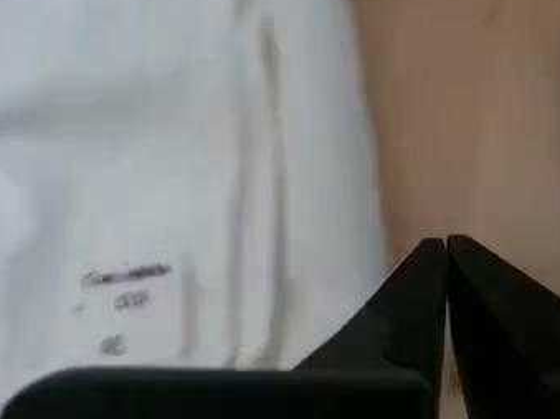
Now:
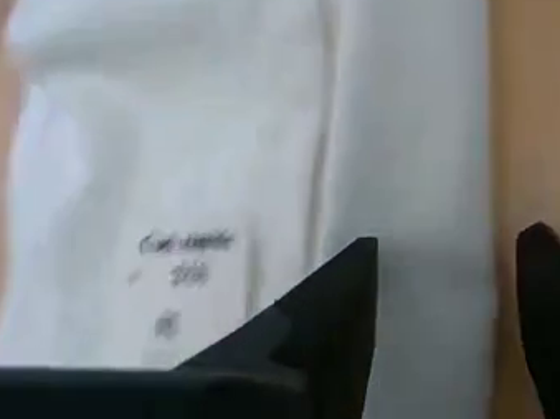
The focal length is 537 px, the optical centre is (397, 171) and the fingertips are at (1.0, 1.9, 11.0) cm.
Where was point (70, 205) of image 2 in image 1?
[9, 249]
